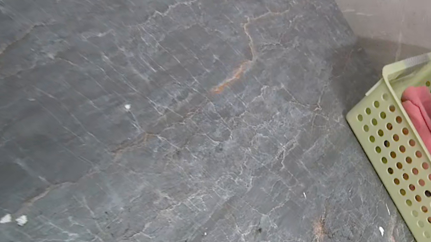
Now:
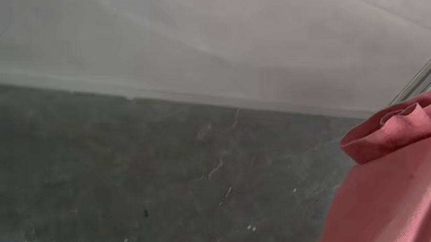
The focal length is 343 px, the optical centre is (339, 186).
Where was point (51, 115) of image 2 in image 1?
out of view
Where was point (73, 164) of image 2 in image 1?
out of view
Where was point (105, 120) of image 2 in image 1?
out of view
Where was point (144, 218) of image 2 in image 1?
out of view
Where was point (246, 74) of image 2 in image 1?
out of view
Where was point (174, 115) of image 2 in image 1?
out of view
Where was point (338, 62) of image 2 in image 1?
out of view
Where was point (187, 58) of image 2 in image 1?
out of view
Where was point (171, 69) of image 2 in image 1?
out of view
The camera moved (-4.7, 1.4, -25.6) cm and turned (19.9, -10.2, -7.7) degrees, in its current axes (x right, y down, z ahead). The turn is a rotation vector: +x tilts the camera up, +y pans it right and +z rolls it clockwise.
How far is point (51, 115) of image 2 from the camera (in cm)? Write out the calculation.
Match in image 1: out of view, so can't triangulate
Depth: about 41.5 cm
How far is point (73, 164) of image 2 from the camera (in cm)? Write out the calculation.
Match in image 1: out of view, so can't triangulate
Depth: about 40.0 cm
